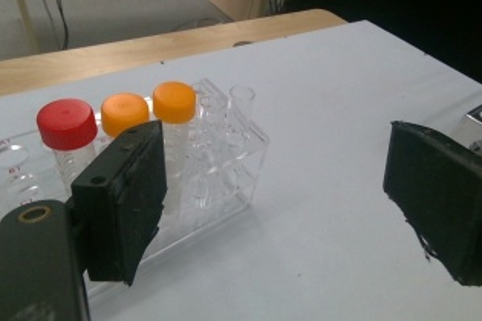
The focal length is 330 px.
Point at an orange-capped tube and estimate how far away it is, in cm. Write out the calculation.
Position in the image: (126, 109)
Edge pixels: (102, 121), (145, 101)
Span in the image = sqrt((145 - 102)**2 + (121 - 101)**2) = 47 px
Physical span ~ 2.1 cm
Distance from the camera = focal length * physical span / span in the image = 330 * 2.1 / 47 = 14.7 cm
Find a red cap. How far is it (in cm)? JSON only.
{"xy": [66, 124], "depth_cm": 12.7}
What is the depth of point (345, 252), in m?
0.248
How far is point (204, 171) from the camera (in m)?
0.198
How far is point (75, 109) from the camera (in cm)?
13.4
